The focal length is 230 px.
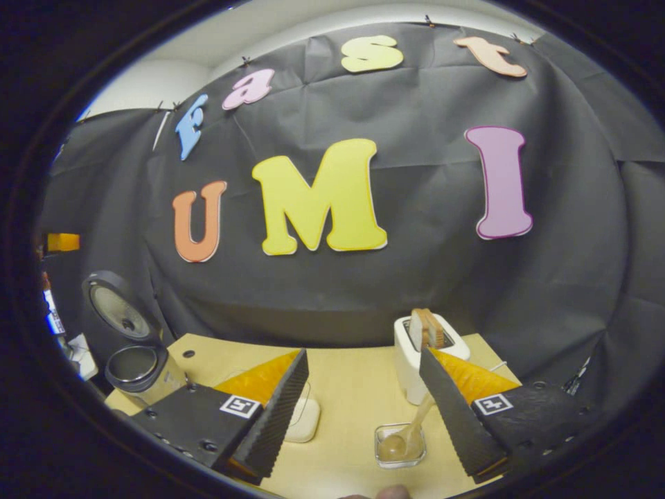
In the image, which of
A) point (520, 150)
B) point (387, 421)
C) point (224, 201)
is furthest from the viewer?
point (224, 201)

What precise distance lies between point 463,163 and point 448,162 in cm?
3.6

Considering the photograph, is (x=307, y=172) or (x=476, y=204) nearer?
(x=476, y=204)

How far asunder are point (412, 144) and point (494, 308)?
0.555 m

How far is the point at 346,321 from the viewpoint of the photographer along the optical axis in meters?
0.604

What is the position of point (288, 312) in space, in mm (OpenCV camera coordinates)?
(-134, 206, 646)

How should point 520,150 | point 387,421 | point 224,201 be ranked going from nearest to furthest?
point 387,421
point 520,150
point 224,201

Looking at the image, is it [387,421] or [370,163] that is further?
[370,163]

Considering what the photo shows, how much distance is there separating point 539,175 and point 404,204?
1.290ft

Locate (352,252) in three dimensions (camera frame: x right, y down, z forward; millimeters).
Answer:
(51, 7, 561)

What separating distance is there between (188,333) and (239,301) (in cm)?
50.4

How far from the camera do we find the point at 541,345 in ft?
1.396

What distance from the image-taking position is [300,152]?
1.897ft

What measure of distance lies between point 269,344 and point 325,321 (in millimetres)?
274

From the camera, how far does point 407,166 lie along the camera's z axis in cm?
49.2

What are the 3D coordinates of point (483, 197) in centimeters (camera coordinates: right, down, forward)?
(33.9, -14.6, 43.1)

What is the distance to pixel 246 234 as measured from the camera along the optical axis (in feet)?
2.207

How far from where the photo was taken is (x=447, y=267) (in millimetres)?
499

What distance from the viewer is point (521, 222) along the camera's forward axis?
403 millimetres

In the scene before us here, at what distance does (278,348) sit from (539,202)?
0.941 meters

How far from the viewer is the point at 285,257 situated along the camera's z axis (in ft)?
2.063

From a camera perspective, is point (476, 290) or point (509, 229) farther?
point (476, 290)

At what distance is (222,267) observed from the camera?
717 millimetres
